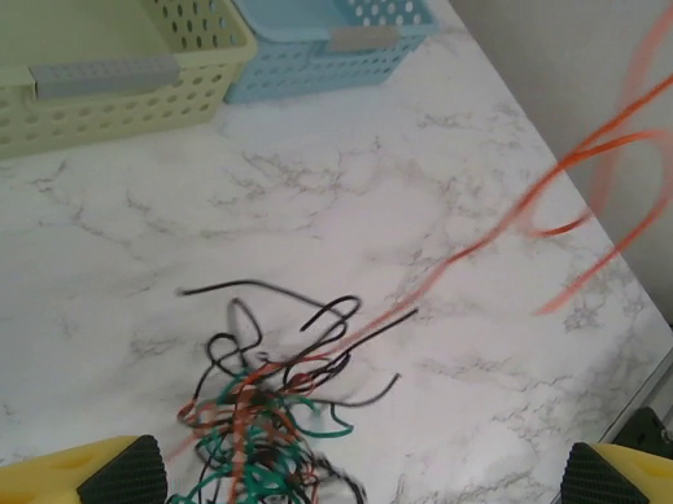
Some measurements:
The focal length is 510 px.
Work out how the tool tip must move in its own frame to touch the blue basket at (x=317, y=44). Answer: Left by 4.1 centimetres / up by 6.2 centimetres / forward by 36.4 centimetres
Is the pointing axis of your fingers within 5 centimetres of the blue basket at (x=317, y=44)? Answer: No
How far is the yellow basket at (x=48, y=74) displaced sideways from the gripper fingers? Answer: Left by 16.3 centimetres
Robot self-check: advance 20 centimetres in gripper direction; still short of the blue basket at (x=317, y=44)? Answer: Yes
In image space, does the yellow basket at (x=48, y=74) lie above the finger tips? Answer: Yes
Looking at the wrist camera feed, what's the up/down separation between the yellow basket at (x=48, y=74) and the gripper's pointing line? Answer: Up by 5.3 centimetres
